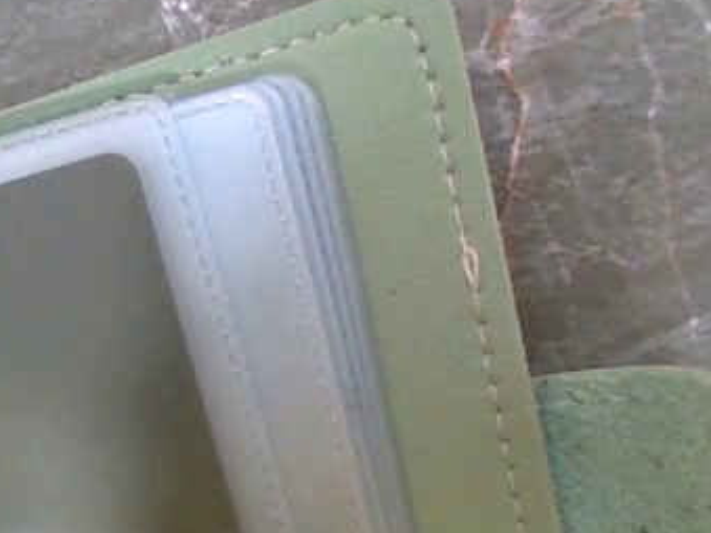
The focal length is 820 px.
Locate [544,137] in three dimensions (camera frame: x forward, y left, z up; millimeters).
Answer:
(85, -18, 12)

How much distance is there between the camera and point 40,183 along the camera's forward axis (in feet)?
0.281

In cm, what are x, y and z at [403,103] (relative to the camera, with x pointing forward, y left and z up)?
(8.3, -0.4, 1.6)

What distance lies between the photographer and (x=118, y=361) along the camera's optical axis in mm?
86

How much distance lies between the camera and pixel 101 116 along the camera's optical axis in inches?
3.37

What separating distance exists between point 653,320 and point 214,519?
50mm

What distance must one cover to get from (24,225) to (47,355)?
1.4cm

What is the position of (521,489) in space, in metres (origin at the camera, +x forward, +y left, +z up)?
(0.085, -0.017, -0.023)

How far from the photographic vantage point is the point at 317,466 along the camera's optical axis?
85mm

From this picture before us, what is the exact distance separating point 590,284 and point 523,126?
0.017 metres

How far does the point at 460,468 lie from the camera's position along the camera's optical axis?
85 mm

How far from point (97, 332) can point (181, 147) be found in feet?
0.071

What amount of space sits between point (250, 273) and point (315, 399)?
15 millimetres

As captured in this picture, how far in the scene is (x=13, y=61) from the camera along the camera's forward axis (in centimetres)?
9.2

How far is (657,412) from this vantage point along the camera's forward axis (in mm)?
86

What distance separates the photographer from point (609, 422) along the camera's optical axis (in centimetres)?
8.6

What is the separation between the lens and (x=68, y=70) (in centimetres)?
9.1
